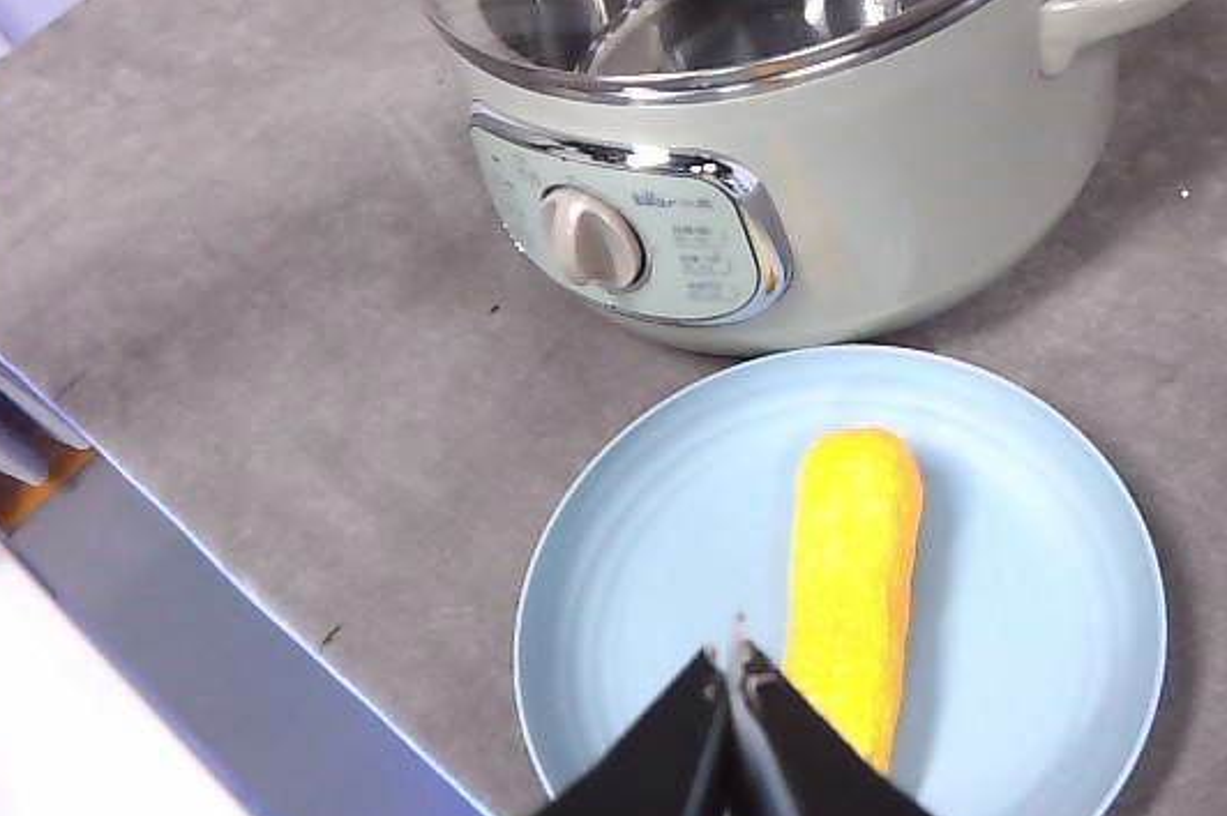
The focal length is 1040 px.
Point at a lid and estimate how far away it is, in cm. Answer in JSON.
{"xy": [633, 12], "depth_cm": 45.6}
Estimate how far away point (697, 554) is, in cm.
36.4
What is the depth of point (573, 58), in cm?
43.4
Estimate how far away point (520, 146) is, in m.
0.344
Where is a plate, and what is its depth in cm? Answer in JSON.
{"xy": [1039, 588], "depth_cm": 32.9}
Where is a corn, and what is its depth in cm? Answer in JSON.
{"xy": [859, 485], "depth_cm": 32.6}
